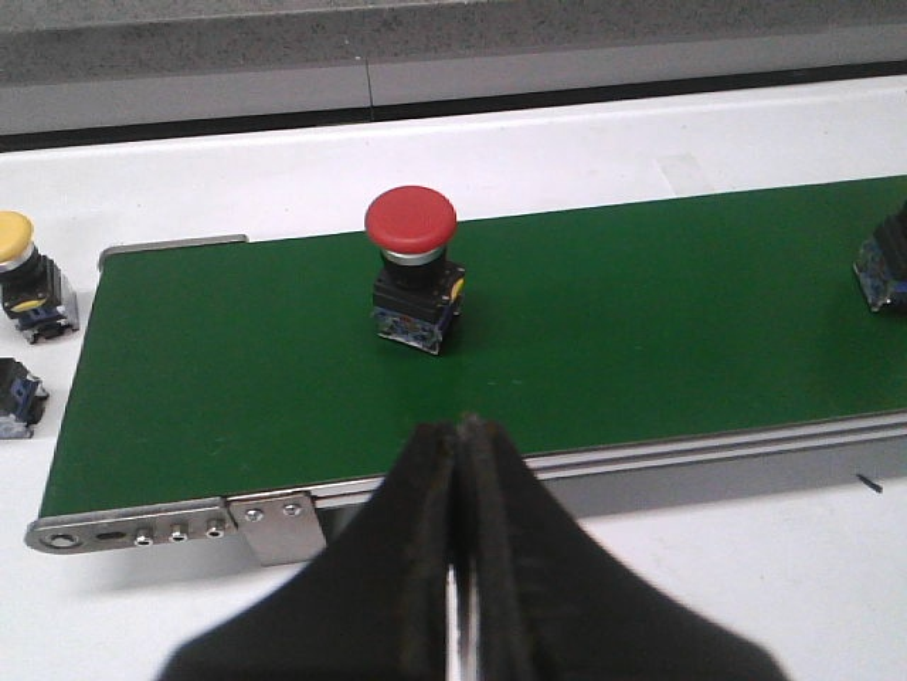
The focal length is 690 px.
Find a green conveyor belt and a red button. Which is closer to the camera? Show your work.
Green conveyor belt: pixel (237, 372), depth ~ 32.6 cm
Red button: pixel (411, 220), depth ~ 28.3 cm
Comparison: 28.3 < 32.6
Closer: red button
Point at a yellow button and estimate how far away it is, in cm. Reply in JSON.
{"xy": [17, 230], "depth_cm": 37.9}
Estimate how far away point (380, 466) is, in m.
0.295
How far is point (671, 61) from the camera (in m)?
0.561
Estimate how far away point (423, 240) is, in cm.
27.8
